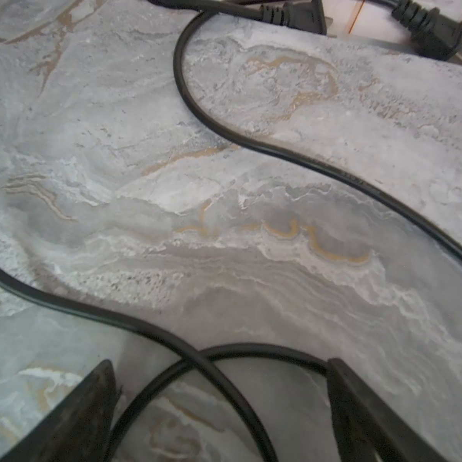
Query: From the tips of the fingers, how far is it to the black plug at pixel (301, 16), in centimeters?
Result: about 19.1 cm
